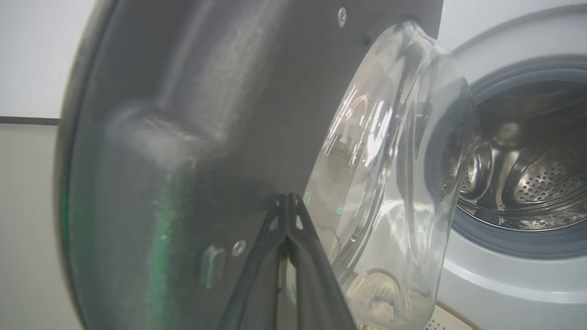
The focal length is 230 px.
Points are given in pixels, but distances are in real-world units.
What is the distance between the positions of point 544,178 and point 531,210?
0.10m

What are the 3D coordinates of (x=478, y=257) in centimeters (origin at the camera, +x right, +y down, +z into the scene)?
(36.5, 19.1, 43.6)

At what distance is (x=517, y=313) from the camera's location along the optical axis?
403mm

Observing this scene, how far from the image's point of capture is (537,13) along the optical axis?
0.925ft

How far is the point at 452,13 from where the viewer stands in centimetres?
33.7

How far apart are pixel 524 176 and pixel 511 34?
0.48 metres

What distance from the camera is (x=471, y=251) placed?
1.447 ft

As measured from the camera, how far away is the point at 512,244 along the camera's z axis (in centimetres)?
39.3

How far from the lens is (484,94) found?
0.35 metres

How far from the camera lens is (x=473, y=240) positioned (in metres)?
0.43

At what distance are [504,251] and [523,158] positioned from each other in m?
0.33

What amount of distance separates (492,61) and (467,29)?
62 mm

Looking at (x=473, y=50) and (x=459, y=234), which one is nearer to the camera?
(x=473, y=50)

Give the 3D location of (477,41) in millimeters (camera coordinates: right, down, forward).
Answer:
(282, -183, 333)

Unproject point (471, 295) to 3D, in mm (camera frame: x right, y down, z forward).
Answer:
(364, 274, 447)

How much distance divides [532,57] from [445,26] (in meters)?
0.13

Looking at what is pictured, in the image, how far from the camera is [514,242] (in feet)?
1.28

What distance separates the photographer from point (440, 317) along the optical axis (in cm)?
47.9

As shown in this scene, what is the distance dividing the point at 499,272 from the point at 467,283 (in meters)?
0.06
